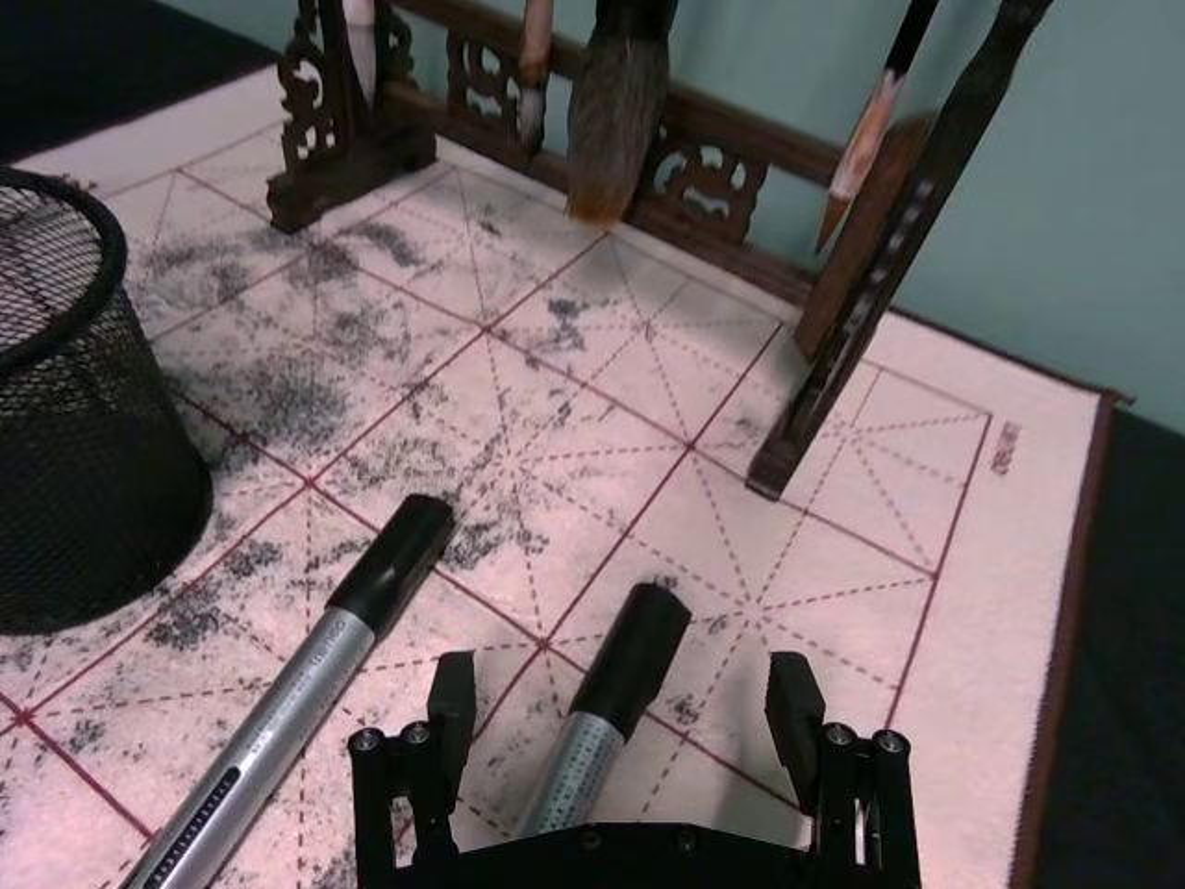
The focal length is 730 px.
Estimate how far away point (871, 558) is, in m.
0.257
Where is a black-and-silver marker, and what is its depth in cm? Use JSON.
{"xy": [195, 843], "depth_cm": 16.5}
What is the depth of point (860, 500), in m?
0.274
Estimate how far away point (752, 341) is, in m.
0.328
